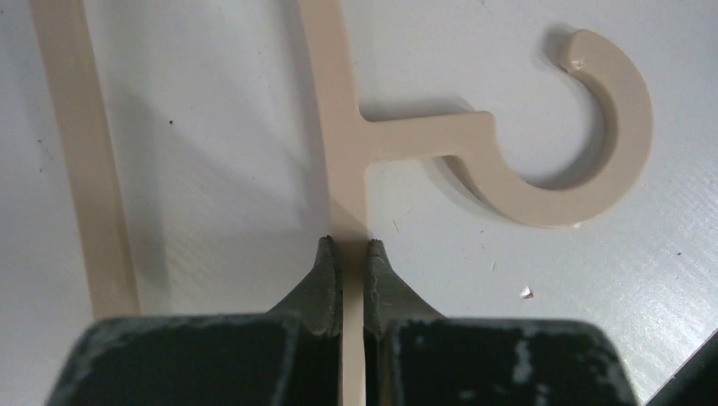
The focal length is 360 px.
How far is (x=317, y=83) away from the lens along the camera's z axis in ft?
0.454

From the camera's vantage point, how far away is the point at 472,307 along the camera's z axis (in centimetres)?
15.6

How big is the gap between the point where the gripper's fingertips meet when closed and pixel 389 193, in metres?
0.027

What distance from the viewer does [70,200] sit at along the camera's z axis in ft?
0.525

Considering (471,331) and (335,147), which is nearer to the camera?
(471,331)

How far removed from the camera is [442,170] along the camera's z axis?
15.3 cm

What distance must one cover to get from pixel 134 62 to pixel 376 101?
105mm

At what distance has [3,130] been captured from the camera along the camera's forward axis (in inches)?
6.27

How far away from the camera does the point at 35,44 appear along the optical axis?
6.12 inches

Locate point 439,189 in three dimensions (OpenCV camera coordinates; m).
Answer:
(0.033, -0.006, 0.154)

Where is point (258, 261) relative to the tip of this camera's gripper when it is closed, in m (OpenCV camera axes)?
(-0.042, 0.007, 0.007)

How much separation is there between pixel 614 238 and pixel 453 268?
0.070 m

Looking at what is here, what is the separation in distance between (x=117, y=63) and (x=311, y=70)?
8.4cm

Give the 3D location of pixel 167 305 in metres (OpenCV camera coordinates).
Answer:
(-0.086, 0.045, 0.160)

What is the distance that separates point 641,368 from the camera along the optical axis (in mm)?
155

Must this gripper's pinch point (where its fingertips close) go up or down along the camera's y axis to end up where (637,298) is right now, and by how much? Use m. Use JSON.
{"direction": "down", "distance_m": 0.022}

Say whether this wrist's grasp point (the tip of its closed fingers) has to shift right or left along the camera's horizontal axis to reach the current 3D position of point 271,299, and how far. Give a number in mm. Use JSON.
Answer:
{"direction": "left", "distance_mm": 37}

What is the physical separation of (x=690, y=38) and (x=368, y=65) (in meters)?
0.133

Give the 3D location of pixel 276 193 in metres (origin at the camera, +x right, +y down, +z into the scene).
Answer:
(-0.036, -0.005, 0.155)

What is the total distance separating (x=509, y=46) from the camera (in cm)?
15.0

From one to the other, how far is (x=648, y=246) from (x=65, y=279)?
25.7 cm

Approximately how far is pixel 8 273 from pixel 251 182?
120 mm

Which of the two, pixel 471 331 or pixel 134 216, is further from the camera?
pixel 134 216

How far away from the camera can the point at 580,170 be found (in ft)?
0.498

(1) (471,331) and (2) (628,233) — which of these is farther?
(2) (628,233)
